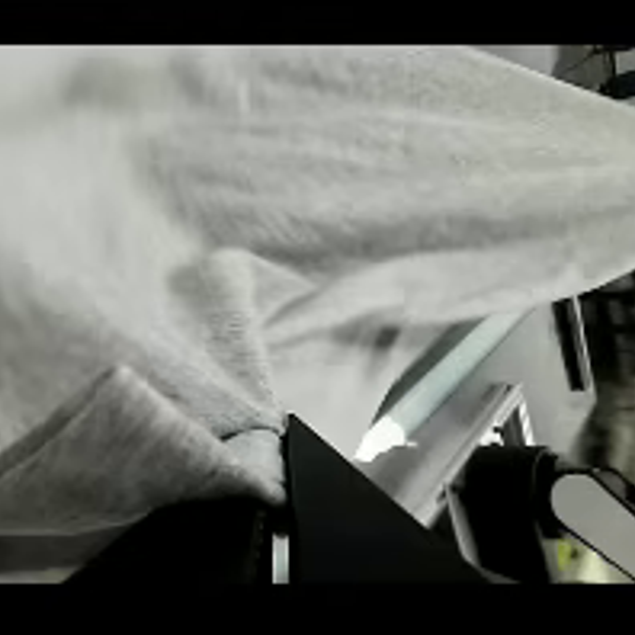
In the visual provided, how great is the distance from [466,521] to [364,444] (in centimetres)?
18.5

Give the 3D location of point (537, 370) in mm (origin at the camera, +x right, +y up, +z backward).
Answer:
(297, -72, -1058)

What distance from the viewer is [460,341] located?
847 millimetres

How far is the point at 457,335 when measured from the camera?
83.9cm

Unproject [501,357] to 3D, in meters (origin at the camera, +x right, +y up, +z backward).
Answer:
(0.224, -0.049, -0.949)

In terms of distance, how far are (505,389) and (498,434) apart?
72mm

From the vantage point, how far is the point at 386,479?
0.704 metres

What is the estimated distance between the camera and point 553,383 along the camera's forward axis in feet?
3.664

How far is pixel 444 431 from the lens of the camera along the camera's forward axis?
2.651ft

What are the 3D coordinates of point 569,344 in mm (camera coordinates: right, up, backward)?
(383, -42, -1194)

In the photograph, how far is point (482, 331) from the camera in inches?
35.38

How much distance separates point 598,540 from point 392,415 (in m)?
0.216

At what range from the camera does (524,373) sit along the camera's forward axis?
101.5 centimetres

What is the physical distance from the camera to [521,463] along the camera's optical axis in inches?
30.34

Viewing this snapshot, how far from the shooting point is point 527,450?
2.594 feet
